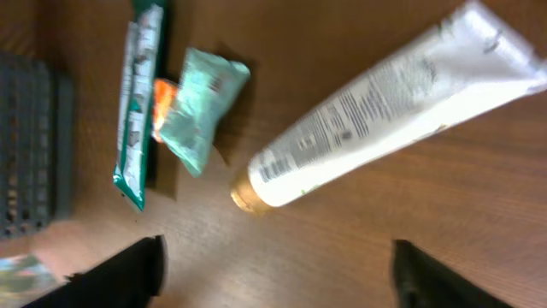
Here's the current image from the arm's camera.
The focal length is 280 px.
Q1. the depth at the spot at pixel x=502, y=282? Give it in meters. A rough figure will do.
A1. It's about 0.17m away.

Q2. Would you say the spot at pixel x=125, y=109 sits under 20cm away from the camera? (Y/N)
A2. N

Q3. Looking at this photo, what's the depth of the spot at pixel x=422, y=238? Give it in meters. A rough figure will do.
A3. The camera is 0.20m from the spot at pixel x=422, y=238.

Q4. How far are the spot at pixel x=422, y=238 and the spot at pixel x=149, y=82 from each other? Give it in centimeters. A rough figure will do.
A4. Around 34cm, point to point.

